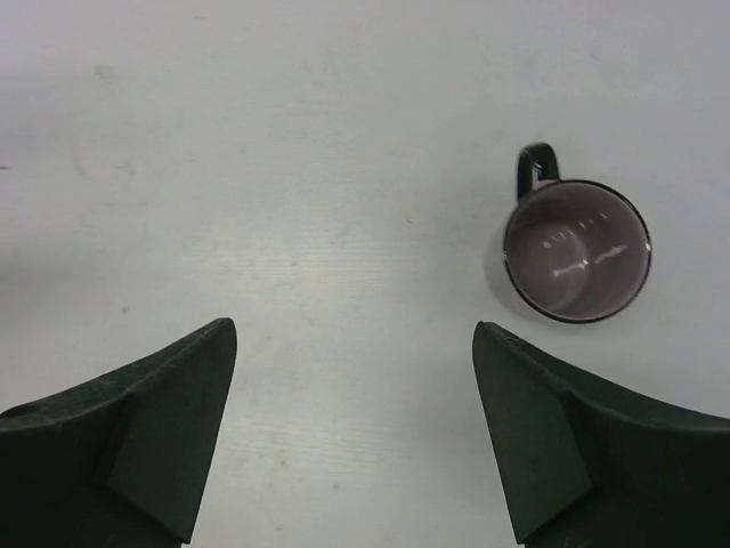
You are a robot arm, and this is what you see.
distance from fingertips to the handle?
20.5 cm
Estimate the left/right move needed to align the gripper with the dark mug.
right 16.9 cm
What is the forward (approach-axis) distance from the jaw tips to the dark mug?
15.8 cm
